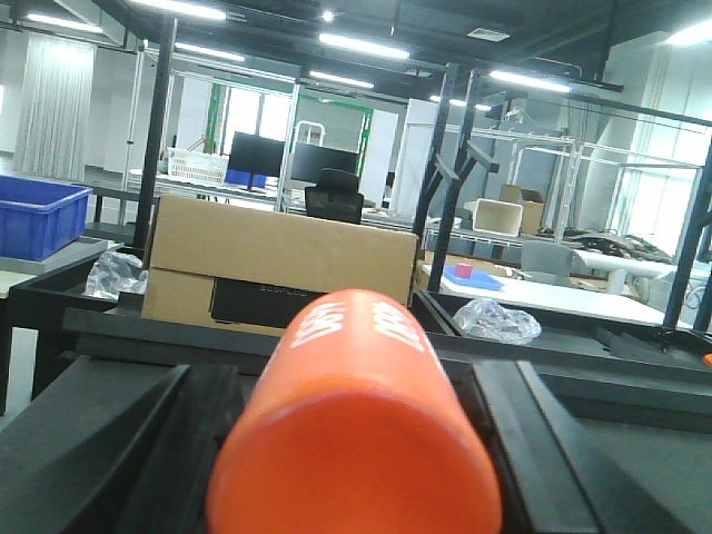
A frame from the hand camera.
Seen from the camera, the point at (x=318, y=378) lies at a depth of 0.087m.
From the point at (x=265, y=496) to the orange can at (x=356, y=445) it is 0.015m.
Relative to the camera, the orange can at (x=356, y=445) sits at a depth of 0.084m.
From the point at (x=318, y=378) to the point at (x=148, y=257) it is 1.102m.
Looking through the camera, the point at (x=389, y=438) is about 0.083m away.
